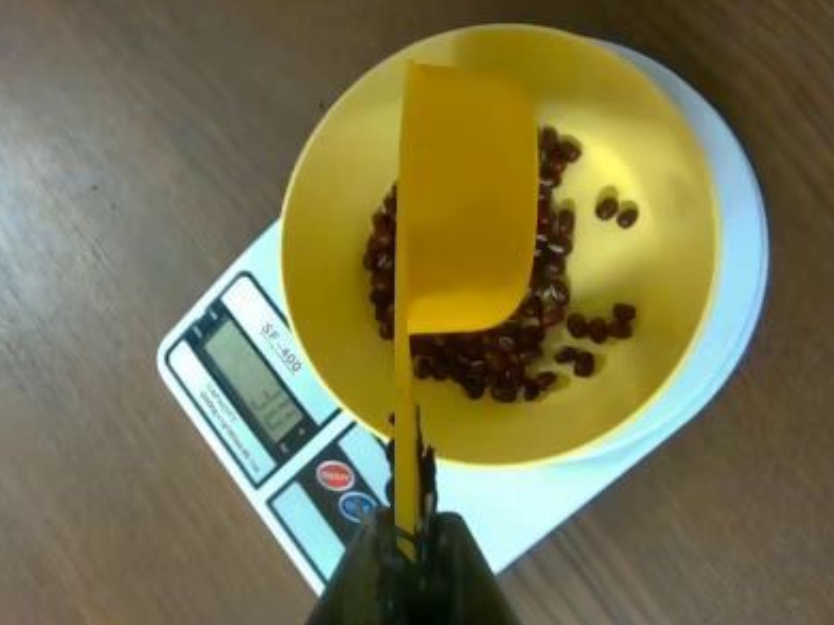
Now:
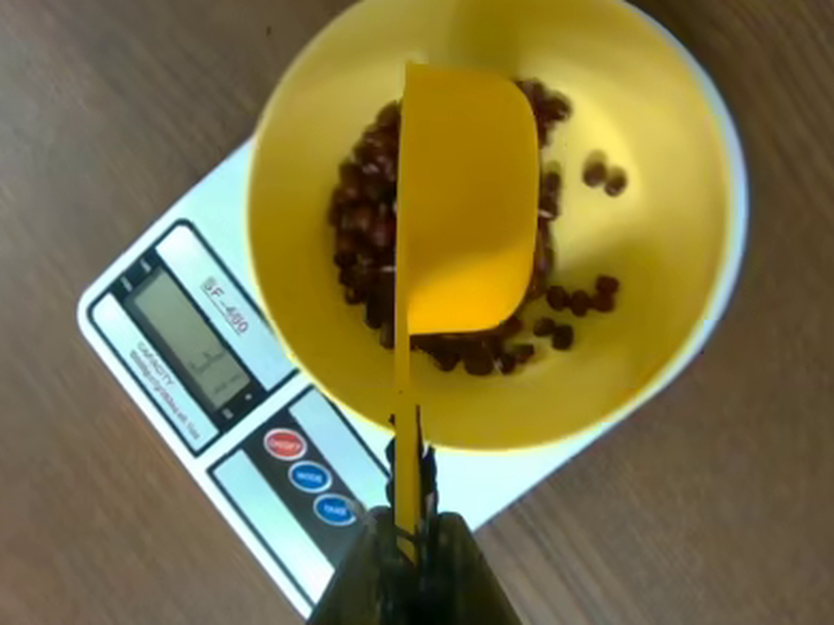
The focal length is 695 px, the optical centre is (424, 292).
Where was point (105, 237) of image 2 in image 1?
[182, 292]
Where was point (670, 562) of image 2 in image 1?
[723, 599]
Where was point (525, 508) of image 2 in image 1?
[567, 538]
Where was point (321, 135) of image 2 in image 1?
[354, 186]
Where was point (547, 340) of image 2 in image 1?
[568, 367]
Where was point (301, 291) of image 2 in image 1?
[335, 324]
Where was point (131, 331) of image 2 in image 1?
[201, 374]
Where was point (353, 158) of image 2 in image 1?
[383, 209]
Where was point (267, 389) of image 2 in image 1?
[318, 424]
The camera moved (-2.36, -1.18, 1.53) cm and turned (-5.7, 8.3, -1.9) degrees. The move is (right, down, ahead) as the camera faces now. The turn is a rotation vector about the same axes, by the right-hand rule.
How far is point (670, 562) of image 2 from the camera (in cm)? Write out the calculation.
Same point in image 1: (723, 599)
Lens distortion: small
Corrected for the turn = (723, 599) rotated by (5.7, -8.3, 1.9) degrees = (593, 515)
Parallax in x = 593 − 670 = -77 px
Pixels from centre = 593 − 424 = 169 px
Depth = (focal length × move right − pixels from centre × move ahead) ÷ parallax = (695 × (-2.36) − 169 × 1.53) ÷ (-77) = (-1640.2 − 258.57) ÷ (-77) = -1898.77 ÷ (-77) = 24.7 cm
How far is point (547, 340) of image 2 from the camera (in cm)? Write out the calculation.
Same point in image 1: (568, 367)
Lens distortion: small
Corrected for the turn = (568, 367) rotated by (5.7, -8.3, 1.9) degrees = (463, 300)
Parallax in x = 463 − 547 = -84 px
Pixels from centre = 463 − 424 = 39 px
Depth = (focal length × move right − pixels from centre × move ahead) ÷ parallax = (695 × (-2.36) − 39 × 1.53) ÷ (-84) = (-1640.2 − 59.67) ÷ (-84) = -1699.87 ÷ (-84) = 20.2 cm
